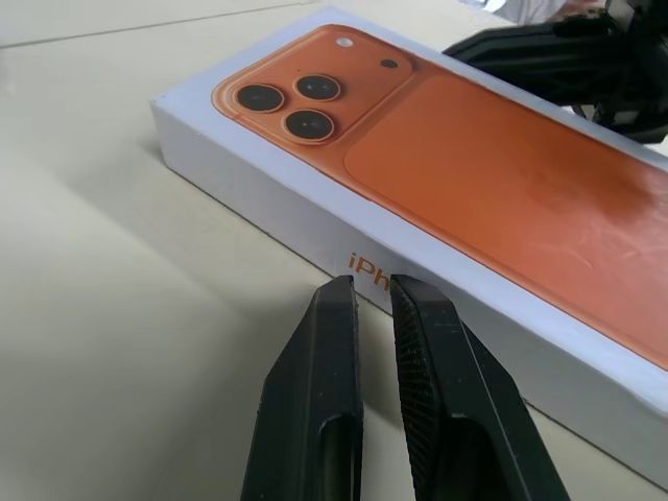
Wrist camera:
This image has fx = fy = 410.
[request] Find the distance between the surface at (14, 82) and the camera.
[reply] Around 150 millimeters.
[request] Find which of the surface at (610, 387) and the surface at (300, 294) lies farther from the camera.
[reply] The farther one is the surface at (300, 294).
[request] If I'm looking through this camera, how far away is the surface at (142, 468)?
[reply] The surface at (142, 468) sits about 74 millimeters away.
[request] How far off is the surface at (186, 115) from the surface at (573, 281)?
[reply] Roughly 110 millimeters.
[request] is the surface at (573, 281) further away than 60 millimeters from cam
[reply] Yes
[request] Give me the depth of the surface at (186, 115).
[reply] It's 114 millimeters away.
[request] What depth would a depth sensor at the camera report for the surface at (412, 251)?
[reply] I'd estimate 96 millimeters.
